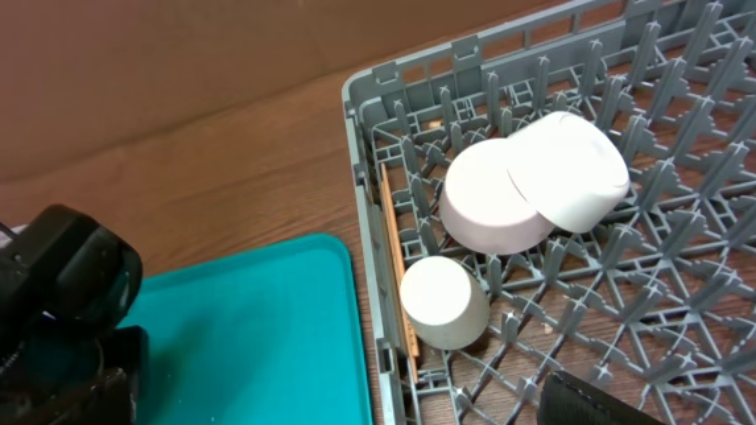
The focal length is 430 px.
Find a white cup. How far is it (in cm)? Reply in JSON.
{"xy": [441, 294], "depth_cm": 33.8}
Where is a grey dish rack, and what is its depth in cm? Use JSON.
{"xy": [486, 78], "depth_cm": 52.3}
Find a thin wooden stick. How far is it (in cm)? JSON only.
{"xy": [388, 205], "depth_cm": 51.1}
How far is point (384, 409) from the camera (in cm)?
33.7
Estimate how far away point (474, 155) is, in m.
0.420
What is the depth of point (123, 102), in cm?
71.3
